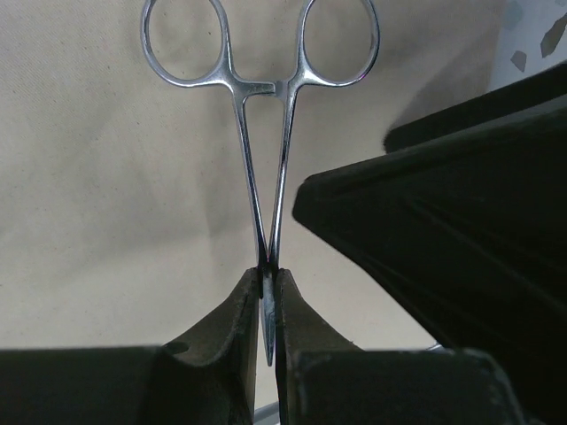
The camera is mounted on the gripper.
Operator: Looking at this photo, what's the depth of the point at (121, 103), in cm? Use a full sentence.
Robot: Measured from the camera, the point at (121, 103) is 12.8 centimeters away.
Operator: How far back from the lens is the point at (0, 204), in cm? Use a full sentence.
Robot: Looking through the camera, the point at (0, 204) is about 13.5 centimeters away.
Operator: What distance is the point at (414, 289) from the camera at, in cm? Use a full sentence.
Robot: The range from the camera to the point at (414, 289) is 8.7 centimeters.
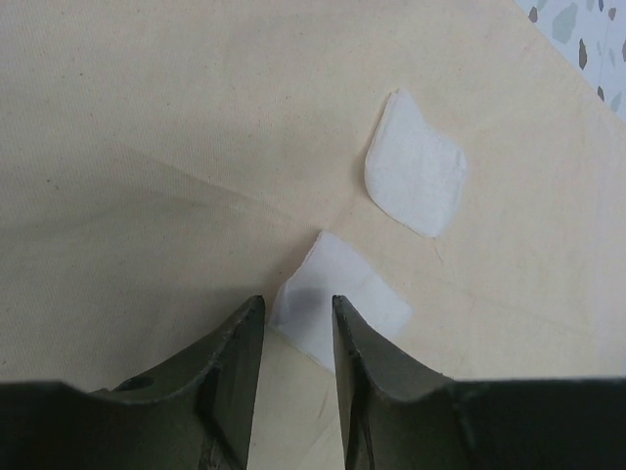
Operator: Looking at this photo, what's the depth of the point at (355, 428), in cm? Use a full sentence.
Robot: Measured from the camera, the point at (355, 428) is 7.5 centimeters away.
Operator: How far back from the lens is the point at (85, 369), in cm? Use a full sentence.
Robot: Looking through the camera, the point at (85, 369) is about 11.8 centimeters away.
Operator: What distance is the point at (159, 260) from the camera at, in cm? Use a full sentence.
Robot: The range from the camera to the point at (159, 260) is 12.6 centimeters.
